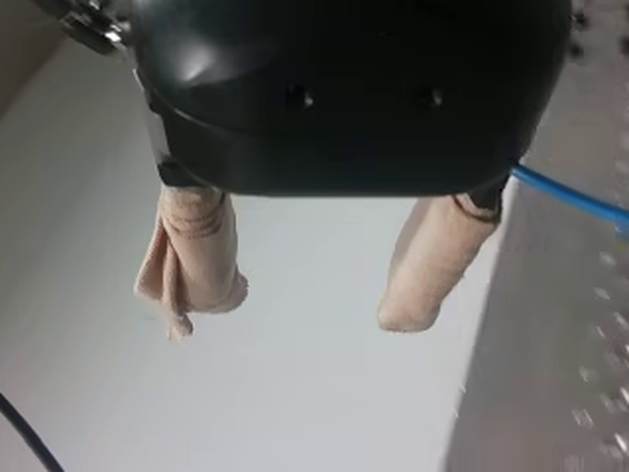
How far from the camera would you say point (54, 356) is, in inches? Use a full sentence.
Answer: From the lens, point (54, 356) is about 50.4 inches away.
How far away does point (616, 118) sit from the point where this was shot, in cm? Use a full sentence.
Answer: The range from the camera to point (616, 118) is 33.8 centimetres.
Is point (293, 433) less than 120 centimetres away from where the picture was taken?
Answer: yes
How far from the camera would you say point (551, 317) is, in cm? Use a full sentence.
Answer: Point (551, 317) sits 27.8 centimetres from the camera.
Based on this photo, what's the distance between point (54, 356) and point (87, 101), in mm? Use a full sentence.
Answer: Going straight from point (54, 356) to point (87, 101) covers 1086 millimetres.
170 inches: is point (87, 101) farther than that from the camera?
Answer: no
